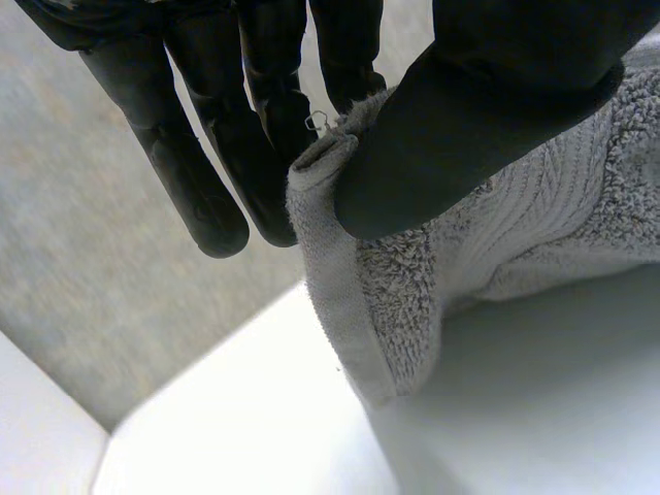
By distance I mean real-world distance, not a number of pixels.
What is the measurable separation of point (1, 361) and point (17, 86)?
15.15 inches

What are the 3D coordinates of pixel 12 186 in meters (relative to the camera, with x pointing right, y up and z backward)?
(-0.460, 0.094, -0.579)

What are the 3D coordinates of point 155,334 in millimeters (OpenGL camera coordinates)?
(-292, -139, -669)

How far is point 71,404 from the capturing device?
0.62m

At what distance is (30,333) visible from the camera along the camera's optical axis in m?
0.61

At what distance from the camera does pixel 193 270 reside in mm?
677

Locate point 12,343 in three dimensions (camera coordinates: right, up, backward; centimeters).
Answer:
(-47.6, -13.9, -60.1)

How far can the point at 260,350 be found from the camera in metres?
0.58

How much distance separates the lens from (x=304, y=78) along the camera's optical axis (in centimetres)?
69.5

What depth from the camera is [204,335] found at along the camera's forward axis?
0.70 metres

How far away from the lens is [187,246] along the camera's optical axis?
0.67 m

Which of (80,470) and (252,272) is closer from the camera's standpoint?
(80,470)

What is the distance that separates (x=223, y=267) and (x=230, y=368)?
180 mm

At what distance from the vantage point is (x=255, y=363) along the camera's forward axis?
1.830ft

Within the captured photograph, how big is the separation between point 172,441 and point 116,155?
42.3 cm

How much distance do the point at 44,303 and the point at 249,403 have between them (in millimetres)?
379

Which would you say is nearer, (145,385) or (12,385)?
(12,385)

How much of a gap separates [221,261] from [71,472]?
35.2 cm

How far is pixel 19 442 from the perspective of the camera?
487 mm

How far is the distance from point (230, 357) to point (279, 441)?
0.27 m
